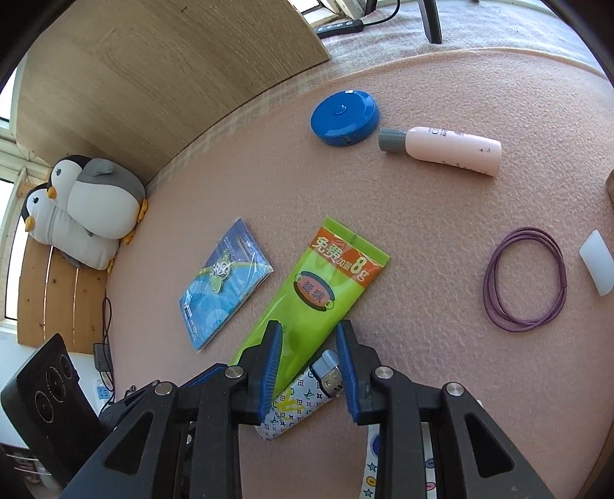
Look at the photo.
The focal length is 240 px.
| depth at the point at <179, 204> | 261 millimeters |
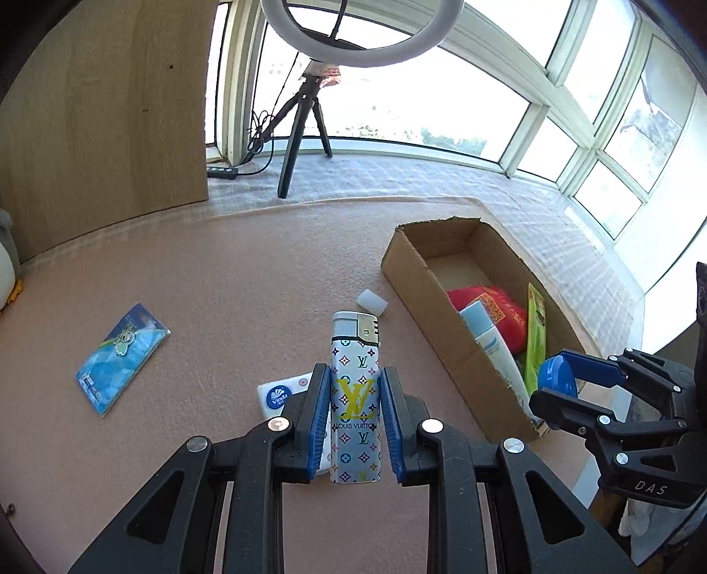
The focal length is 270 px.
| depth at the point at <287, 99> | 344 millimeters |
